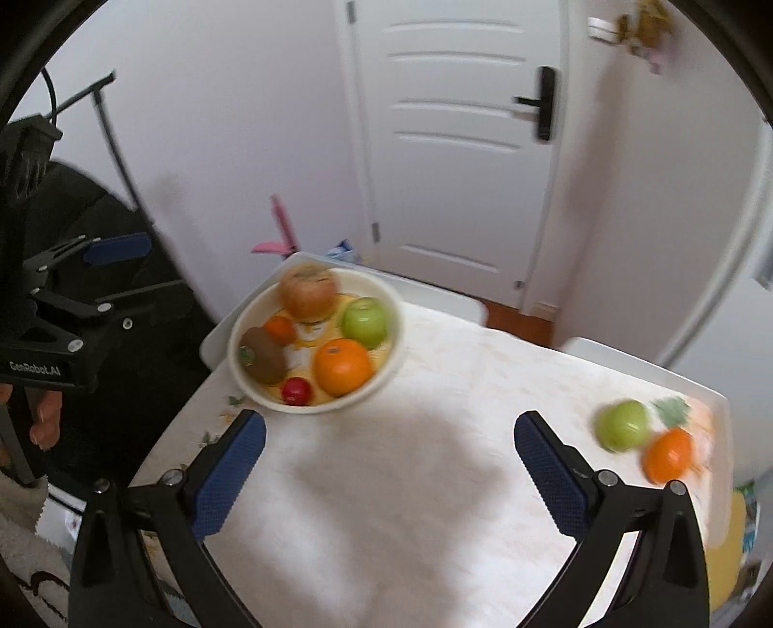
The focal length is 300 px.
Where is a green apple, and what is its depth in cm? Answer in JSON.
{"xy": [363, 321], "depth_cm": 28.9}
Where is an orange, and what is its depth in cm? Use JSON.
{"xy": [342, 363], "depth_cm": 25.5}
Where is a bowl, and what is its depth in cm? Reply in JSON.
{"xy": [363, 284], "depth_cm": 35.9}
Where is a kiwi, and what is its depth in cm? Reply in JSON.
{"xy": [261, 356], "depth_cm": 27.3}
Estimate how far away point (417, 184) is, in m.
1.118
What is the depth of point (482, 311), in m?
0.317
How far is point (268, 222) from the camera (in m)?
0.866
